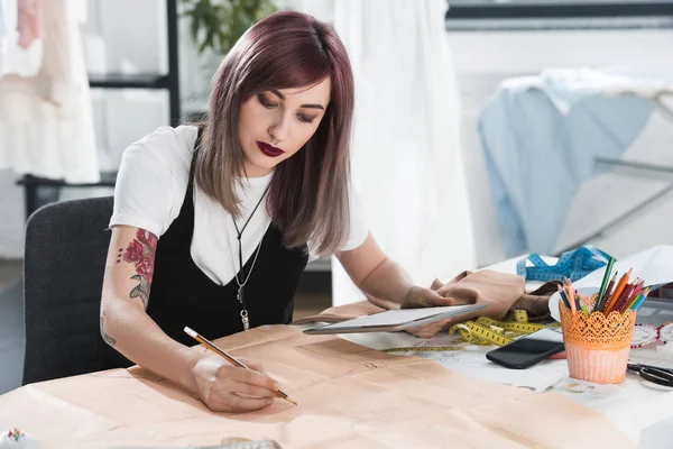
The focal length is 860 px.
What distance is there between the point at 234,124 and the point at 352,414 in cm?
65

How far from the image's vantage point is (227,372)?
113 centimetres

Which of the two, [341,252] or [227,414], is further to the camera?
[341,252]

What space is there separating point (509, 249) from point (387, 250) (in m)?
0.86

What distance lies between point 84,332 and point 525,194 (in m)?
2.50

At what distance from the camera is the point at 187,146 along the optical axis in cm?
167

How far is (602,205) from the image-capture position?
3.92 metres

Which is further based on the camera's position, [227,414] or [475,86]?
[475,86]

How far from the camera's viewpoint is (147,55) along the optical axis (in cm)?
383

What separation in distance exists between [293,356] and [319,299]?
279 cm

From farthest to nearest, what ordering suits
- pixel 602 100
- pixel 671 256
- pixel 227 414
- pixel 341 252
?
pixel 602 100
pixel 341 252
pixel 671 256
pixel 227 414

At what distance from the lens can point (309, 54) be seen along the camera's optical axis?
1.51 metres

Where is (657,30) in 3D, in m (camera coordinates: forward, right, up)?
(3.98, 1.48, 0.89)

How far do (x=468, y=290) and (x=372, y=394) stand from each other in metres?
0.43

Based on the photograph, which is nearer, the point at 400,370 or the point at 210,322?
the point at 400,370

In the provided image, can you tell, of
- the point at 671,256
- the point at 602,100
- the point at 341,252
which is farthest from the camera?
the point at 602,100

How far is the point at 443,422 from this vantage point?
108cm

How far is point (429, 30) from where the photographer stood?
3275mm

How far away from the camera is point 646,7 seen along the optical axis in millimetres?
3975

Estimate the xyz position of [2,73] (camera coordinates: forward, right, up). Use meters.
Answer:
(3.36, -1.30, 0.59)

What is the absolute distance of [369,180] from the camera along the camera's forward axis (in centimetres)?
327

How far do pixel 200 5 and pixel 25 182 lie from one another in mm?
1126

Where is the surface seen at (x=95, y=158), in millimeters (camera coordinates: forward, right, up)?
(3480, -973, 265)
